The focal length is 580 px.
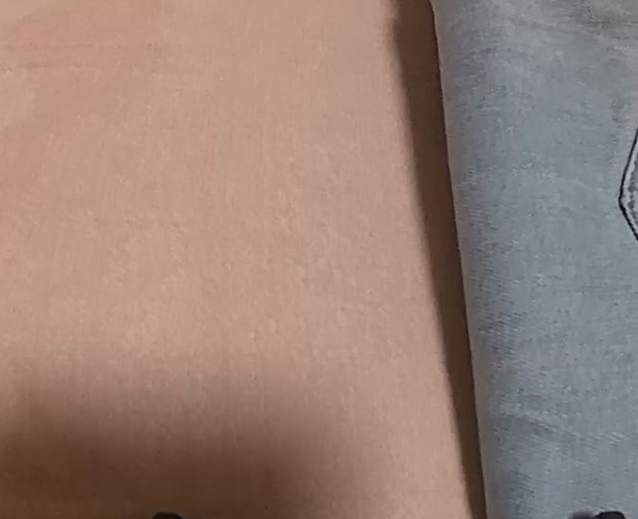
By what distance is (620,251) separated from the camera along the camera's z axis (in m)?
0.127

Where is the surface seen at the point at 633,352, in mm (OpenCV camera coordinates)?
(71, 19, 115)

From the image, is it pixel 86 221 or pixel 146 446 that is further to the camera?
pixel 86 221

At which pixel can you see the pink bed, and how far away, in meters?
(64, 181), 0.136 meters

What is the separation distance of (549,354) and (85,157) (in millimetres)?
122

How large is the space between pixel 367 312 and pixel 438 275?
0.022 m

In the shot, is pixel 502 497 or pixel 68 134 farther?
pixel 68 134

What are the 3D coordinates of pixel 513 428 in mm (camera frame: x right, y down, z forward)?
(40, 34, 110)

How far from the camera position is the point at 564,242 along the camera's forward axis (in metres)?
0.123

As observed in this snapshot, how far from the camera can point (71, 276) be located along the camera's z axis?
124mm

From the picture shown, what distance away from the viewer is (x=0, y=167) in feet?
0.441

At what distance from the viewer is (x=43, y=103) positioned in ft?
0.480

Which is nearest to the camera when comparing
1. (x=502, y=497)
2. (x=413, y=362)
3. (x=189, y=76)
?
(x=502, y=497)

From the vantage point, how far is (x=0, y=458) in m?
0.102

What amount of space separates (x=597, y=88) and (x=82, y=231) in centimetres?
13.5

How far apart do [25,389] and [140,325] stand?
0.029 metres

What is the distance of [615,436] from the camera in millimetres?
107

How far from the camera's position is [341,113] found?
0.534 ft
